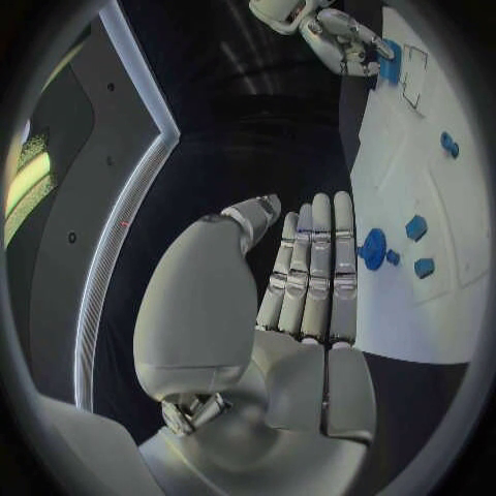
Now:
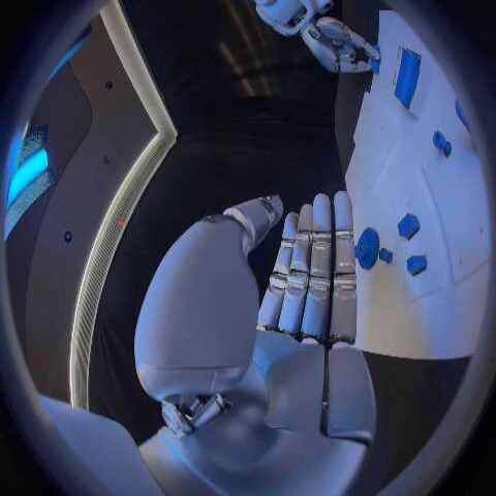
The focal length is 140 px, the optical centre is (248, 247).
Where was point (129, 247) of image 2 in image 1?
[133, 247]
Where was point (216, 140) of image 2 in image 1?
[219, 139]
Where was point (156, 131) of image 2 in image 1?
[159, 132]
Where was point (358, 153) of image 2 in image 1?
[364, 152]
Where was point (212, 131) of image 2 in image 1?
[215, 131]
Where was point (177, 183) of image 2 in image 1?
[180, 183]
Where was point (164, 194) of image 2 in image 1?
[168, 194]
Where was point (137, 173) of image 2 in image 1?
[141, 173]
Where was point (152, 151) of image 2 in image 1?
[155, 151]
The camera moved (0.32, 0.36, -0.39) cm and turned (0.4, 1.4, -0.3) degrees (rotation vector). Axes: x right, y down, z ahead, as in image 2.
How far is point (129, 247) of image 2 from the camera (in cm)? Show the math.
Match in image 1: (133, 247)
Lens distortion: too large to triangulate
Estimated depth ≈ 87.2 cm
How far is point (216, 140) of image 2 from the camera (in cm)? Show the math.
Match in image 1: (219, 139)
Lens distortion: too large to triangulate
Estimated depth ≈ 109.9 cm
